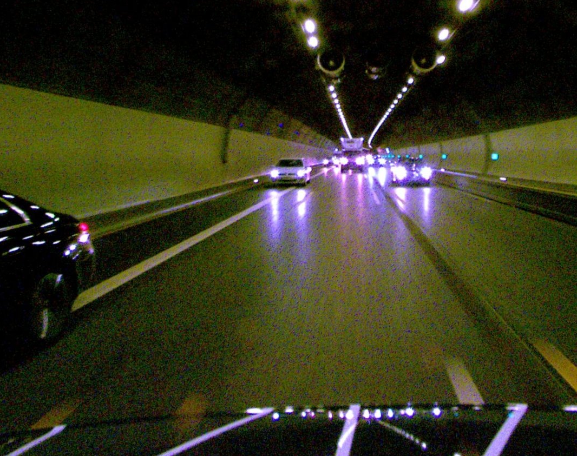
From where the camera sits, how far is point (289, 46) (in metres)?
23.2

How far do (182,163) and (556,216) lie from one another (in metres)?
14.7

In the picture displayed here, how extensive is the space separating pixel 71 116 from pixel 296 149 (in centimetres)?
4459

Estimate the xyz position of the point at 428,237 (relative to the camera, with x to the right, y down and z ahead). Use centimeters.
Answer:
(274, 20, 931)

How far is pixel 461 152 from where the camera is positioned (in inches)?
1729

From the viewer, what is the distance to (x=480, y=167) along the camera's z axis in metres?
36.0

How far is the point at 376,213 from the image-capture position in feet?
43.7

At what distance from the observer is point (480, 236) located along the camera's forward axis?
9212 millimetres

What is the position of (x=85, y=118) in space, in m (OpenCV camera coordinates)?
(-5.09, -2.86, 13.23)

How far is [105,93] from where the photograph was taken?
44.9 ft

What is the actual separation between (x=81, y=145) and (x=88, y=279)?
29.8ft

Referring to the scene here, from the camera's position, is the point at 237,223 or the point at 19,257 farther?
the point at 237,223

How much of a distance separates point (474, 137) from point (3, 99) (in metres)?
35.1

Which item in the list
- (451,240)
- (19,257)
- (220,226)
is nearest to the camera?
(19,257)

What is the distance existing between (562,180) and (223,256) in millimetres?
18682

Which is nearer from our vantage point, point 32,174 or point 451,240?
point 451,240

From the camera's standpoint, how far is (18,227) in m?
4.52

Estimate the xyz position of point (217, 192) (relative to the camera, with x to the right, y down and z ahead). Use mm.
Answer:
(-2839, -1532, 21411)

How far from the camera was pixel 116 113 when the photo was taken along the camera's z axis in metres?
14.5

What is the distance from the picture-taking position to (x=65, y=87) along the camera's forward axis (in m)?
11.9

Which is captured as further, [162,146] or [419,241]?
[162,146]

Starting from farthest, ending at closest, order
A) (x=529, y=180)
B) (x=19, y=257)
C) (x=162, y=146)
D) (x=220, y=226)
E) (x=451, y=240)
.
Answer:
(x=529, y=180) > (x=162, y=146) > (x=220, y=226) > (x=451, y=240) > (x=19, y=257)

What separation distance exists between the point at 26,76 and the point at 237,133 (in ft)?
59.5
